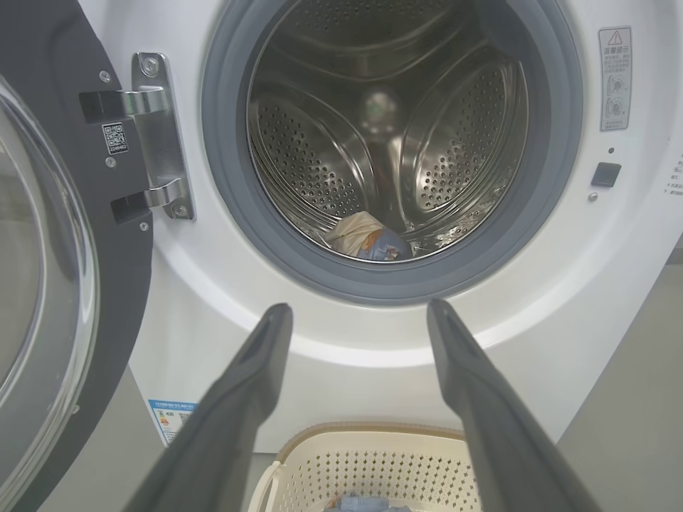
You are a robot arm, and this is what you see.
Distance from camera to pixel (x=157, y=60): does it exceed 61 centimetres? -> No
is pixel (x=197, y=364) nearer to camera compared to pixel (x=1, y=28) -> No
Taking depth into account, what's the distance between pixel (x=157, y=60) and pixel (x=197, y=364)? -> ~31.5 centimetres
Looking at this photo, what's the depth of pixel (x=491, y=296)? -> Approximately 37.8 centimetres.
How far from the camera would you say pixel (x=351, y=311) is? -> It's roughly 39.9 centimetres from the lens.
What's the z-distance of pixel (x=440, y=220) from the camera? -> It's roughly 69.3 centimetres from the lens.
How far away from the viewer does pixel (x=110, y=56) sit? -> About 28.2 centimetres from the camera.
